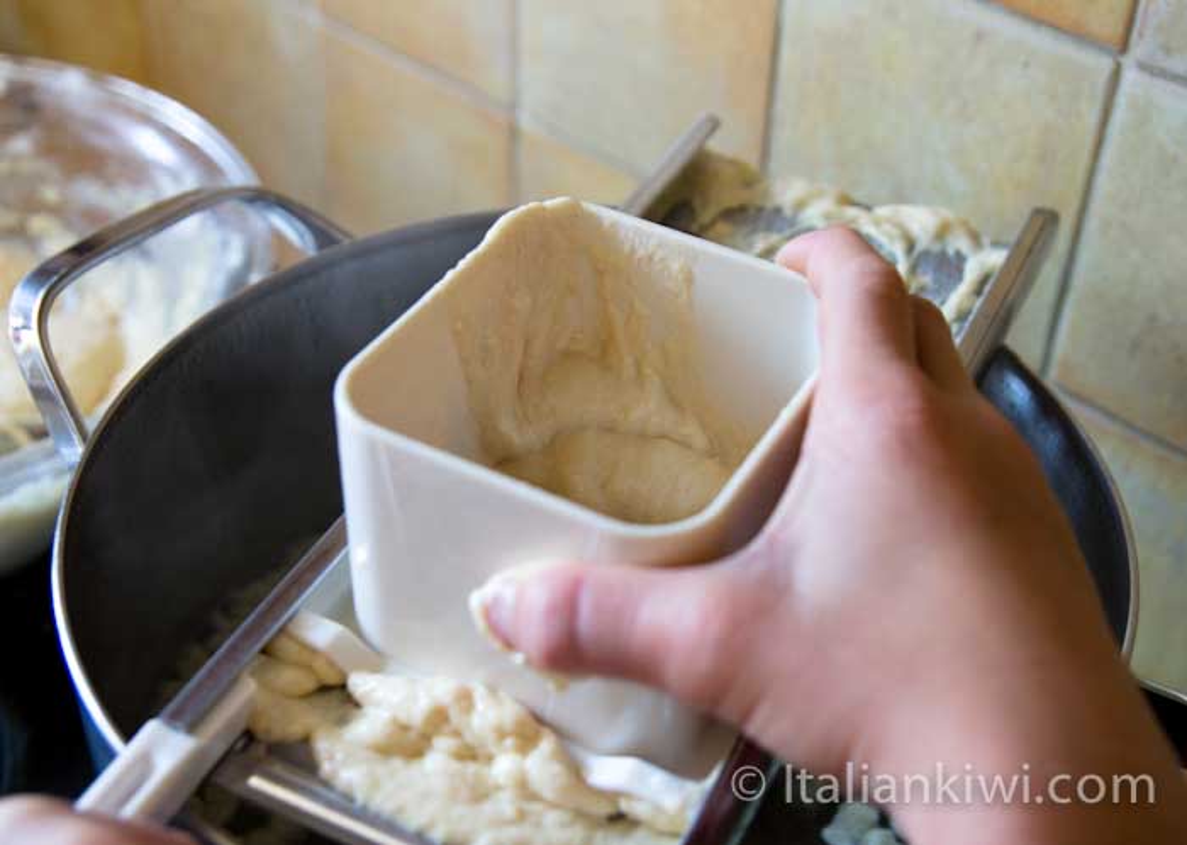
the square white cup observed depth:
41.3 cm
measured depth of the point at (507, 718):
44.0 cm
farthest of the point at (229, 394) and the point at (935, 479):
the point at (229, 394)
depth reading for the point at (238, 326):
55.2 cm
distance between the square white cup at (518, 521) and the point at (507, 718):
5.0 cm
